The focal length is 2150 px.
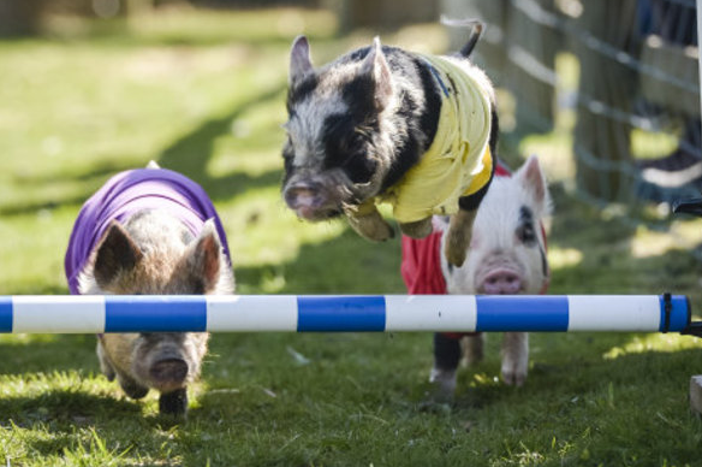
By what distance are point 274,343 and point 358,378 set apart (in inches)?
63.5

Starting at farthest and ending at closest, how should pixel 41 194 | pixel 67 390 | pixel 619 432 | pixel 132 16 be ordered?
pixel 132 16
pixel 41 194
pixel 67 390
pixel 619 432

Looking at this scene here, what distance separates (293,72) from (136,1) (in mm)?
32761

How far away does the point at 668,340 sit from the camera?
9921 mm

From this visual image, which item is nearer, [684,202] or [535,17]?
[684,202]

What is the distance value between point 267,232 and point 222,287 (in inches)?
284

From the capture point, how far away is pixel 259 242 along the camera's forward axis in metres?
15.2

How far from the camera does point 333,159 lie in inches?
276

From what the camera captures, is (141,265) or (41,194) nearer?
(141,265)

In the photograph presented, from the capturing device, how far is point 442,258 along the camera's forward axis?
30.7 feet

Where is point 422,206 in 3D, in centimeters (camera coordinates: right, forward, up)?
(25, 756, 10)

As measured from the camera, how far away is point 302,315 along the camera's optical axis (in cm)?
729

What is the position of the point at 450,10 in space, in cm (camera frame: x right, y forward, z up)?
(110, 2388, 248)

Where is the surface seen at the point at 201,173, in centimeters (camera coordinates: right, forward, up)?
(-131, 1886, 52)

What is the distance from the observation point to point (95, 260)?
26.7 ft

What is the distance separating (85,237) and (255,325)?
6.18 ft

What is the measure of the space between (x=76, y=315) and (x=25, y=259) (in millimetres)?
7644

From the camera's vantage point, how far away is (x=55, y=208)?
1703 centimetres

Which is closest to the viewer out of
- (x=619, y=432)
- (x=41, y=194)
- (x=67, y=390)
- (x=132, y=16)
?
(x=619, y=432)

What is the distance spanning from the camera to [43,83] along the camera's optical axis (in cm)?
2808

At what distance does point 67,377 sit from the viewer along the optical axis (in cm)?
952

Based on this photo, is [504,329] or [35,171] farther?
[35,171]

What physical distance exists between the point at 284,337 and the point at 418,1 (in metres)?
24.4
